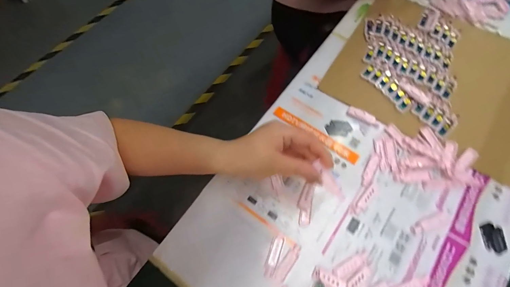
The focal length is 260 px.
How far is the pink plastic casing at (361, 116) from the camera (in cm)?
43.3
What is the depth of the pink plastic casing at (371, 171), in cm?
39.9
